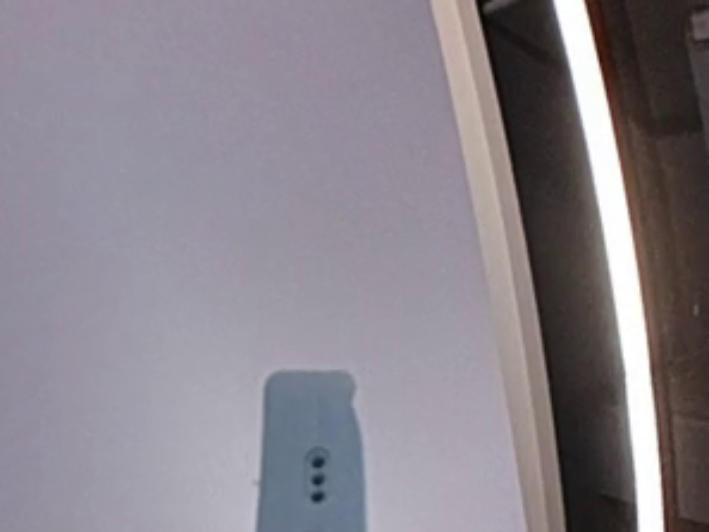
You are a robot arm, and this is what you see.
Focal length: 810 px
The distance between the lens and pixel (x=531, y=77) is 2835 mm.
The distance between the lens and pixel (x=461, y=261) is 904 mm.
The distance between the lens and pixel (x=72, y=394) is 699 mm.
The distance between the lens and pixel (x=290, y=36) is 812 mm.
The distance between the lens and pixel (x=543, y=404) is 2848 mm.
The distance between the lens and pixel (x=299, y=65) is 816 mm.
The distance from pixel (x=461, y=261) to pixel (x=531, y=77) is 2109 mm.
